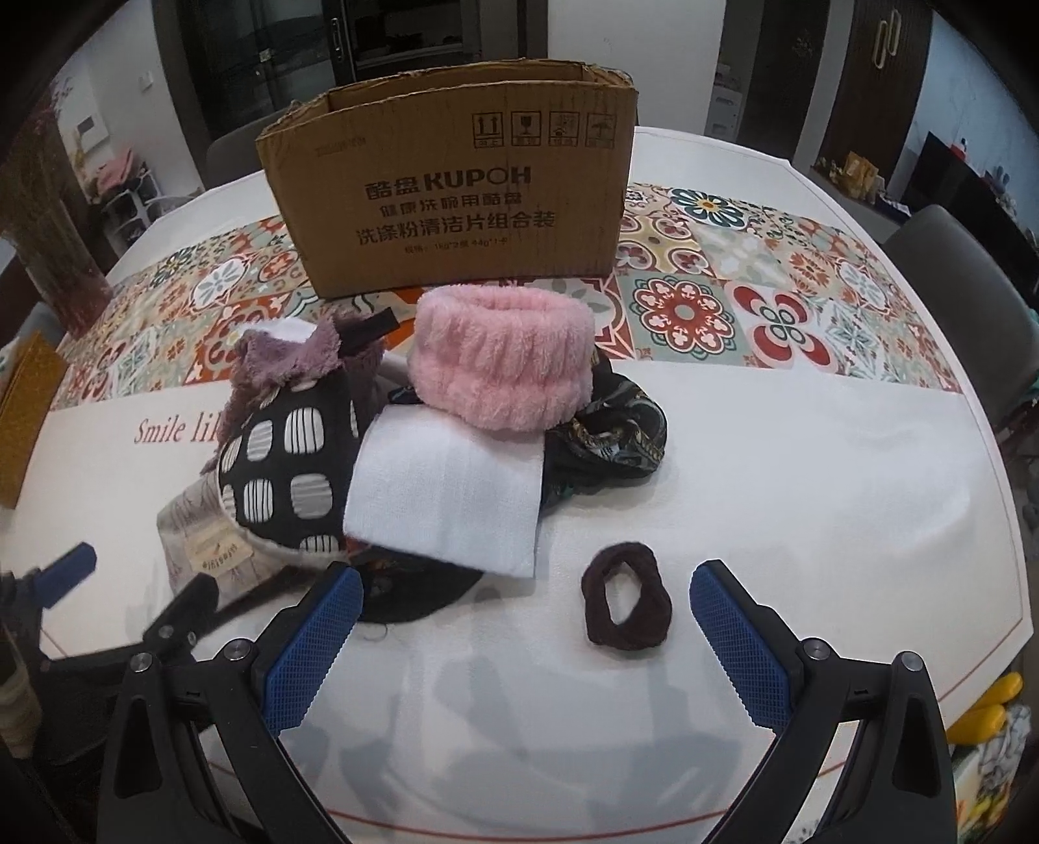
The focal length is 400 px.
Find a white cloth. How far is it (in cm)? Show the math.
Position in the image: (438, 487)
Edge pixels: (354, 466), (539, 507)
Span in the image = sqrt((539 - 354)^2 + (507 - 466)^2) = 189 px
Physical span: about 8.2 cm
Distance from the camera = focal length * physical span / span in the image = 400 * 8.2 / 189 = 17.4 cm
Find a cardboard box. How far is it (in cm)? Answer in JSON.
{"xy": [492, 168], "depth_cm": 19.8}
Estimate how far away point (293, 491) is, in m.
0.136
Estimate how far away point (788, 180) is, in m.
0.464
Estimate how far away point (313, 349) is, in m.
0.137
